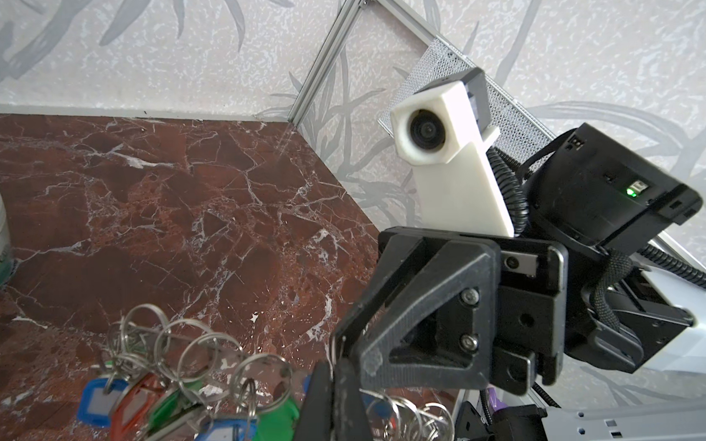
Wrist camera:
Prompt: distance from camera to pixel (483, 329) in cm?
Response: 14.0

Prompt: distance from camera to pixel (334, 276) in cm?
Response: 53.0

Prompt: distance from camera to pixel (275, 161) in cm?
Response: 63.7

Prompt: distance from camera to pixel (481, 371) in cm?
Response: 14.1

